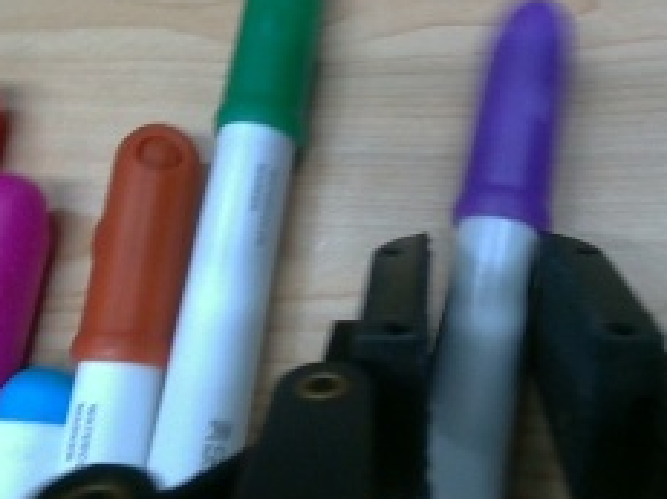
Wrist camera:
> What's the camera's distance to the spot at pixel (166, 67)?
A) 11 inches
B) 6 inches
B
> What's the range from the camera to the spot at pixel (220, 33)?
A) 11 inches
B) 6 inches
B
> What depth does the camera see the spot at pixel (538, 350) at?
A) 3 inches
B) 10 inches
C) 6 inches
A
> So how far away from us is the spot at pixel (570, 134) in this picture?
A) 5 inches
B) 9 inches
A
> Compare the depth of the spot at pixel (128, 186) and the spot at pixel (665, 471); which is closer to the camera?
A) the spot at pixel (665, 471)
B) the spot at pixel (128, 186)
A
> Estimate the distance between the camera and the spot at pixel (275, 145). In inches, please. No need to be exact.
5 inches
